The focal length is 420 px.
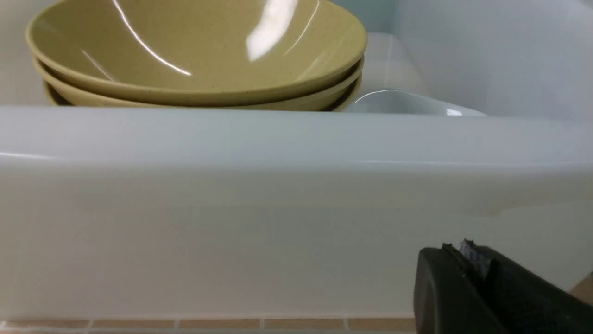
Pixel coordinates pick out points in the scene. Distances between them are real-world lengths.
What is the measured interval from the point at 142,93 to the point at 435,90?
0.334m

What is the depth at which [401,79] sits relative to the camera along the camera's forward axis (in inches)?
19.46

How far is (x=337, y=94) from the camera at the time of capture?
0.263 meters

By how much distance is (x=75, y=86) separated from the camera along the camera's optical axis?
234 mm

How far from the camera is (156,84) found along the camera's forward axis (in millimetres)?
340

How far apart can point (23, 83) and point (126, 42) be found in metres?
0.203

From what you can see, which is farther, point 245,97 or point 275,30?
point 275,30

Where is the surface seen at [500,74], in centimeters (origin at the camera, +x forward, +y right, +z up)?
(33.5, 16.1, 7.8)

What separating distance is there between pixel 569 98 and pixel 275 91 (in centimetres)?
18.3

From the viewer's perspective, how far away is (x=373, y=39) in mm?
587

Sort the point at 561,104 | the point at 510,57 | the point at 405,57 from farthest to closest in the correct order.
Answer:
1. the point at 405,57
2. the point at 510,57
3. the point at 561,104

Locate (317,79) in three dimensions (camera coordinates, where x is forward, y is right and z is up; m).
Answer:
(0.241, 0.011, 0.054)

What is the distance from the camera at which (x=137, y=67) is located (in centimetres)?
33.7

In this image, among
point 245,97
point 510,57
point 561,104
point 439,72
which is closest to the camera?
point 245,97

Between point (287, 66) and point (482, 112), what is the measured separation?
0.171 meters

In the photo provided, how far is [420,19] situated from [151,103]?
0.392 m

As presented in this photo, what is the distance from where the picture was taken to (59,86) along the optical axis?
238 millimetres

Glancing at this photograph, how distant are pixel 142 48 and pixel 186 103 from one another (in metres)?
0.157

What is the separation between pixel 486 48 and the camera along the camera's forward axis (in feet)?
1.168

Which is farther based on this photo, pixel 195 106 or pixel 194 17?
pixel 194 17

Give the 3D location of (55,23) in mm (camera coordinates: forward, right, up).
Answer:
(289, -167, 102)

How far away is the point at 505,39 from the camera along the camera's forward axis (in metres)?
0.329

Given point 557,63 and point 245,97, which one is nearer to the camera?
point 245,97
